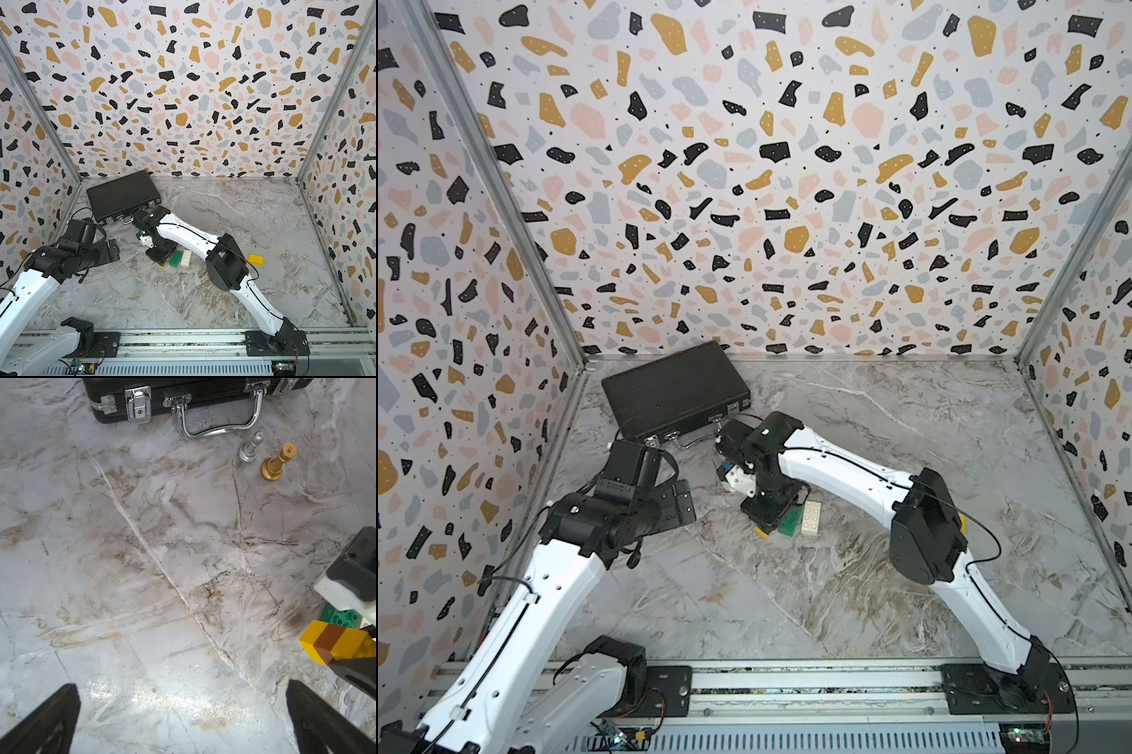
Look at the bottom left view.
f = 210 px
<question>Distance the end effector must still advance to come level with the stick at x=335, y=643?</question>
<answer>That'd be 95 mm.</answer>
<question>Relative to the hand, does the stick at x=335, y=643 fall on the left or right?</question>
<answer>Looks like right.</answer>
